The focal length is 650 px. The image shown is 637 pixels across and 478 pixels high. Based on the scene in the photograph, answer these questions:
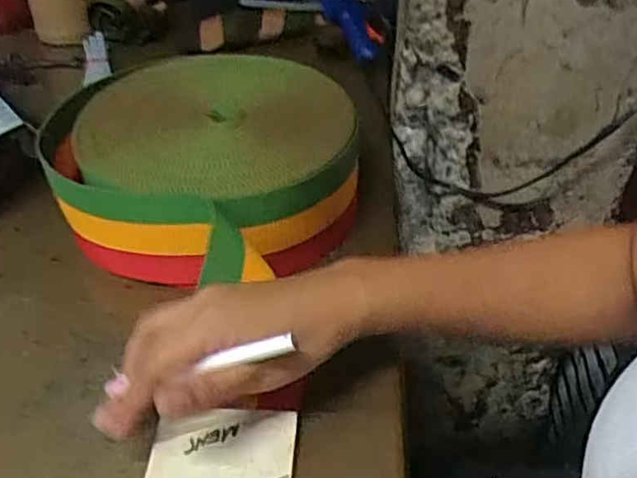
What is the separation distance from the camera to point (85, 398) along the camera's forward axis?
408 mm

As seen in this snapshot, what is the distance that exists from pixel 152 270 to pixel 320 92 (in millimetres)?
187

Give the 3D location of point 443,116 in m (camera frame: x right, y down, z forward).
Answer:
(0.106, -0.103, 0.543)

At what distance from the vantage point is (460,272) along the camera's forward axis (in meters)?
0.389

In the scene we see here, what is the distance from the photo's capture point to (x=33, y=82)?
2.405ft

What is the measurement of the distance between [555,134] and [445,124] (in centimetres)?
9.1

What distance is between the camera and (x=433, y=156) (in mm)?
598

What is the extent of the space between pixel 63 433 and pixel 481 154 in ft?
1.219

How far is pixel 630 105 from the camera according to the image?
1.631 ft

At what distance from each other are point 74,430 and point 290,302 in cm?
15.2

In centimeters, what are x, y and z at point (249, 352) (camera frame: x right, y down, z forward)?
(-3.4, 5.7, 33.2)

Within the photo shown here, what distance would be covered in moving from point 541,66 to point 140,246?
0.324 m

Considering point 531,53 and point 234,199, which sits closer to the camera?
point 234,199

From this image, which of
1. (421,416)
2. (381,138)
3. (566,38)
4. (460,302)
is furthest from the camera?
(421,416)

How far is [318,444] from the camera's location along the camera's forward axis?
0.373 m

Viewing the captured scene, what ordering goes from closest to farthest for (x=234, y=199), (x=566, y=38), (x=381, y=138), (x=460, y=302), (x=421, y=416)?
1. (x=460, y=302)
2. (x=234, y=199)
3. (x=566, y=38)
4. (x=381, y=138)
5. (x=421, y=416)

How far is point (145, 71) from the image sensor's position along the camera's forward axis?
56.3 cm

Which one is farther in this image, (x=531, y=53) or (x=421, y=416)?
(x=421, y=416)

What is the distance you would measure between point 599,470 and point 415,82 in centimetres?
38.5

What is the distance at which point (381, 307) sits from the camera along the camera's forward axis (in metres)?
0.364

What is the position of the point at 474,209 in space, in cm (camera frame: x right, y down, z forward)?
(14.1, -2.6, 57.9)

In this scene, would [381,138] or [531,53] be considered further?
[381,138]

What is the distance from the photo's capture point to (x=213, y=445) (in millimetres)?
366
